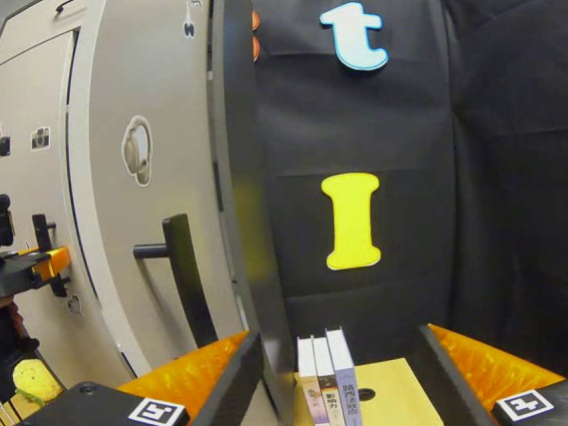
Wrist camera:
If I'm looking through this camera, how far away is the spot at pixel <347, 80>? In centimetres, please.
Around 69.7 cm
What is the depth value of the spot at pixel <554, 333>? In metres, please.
Around 0.423 m
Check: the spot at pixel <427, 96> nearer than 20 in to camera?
No
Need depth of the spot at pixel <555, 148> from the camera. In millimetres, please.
Around 402 mm
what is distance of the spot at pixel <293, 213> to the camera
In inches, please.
Around 29.5 in
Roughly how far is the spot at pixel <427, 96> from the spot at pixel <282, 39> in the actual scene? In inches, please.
Around 16.0 in
